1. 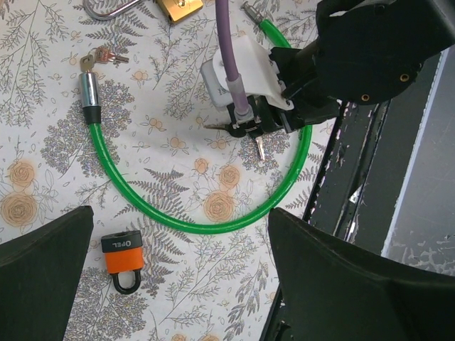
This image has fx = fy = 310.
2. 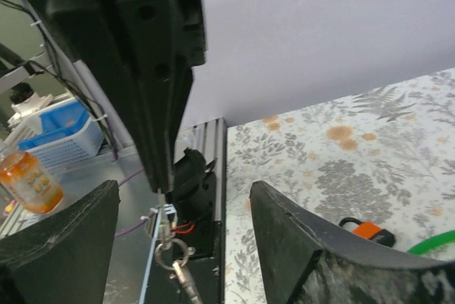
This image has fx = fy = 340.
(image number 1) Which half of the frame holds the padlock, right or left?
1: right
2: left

2

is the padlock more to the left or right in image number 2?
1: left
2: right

2

